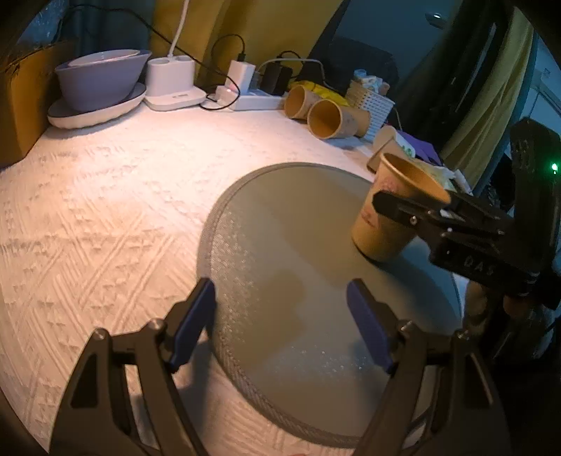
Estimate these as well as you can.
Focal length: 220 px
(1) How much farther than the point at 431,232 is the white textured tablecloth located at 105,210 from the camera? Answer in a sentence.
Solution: The depth of the white textured tablecloth located at 105,210 exceeds that of the point at 431,232 by 2.6 cm.
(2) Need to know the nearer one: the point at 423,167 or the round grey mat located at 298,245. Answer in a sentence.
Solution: Between the round grey mat located at 298,245 and the point at 423,167, the nearer to the camera turns out to be the round grey mat located at 298,245.
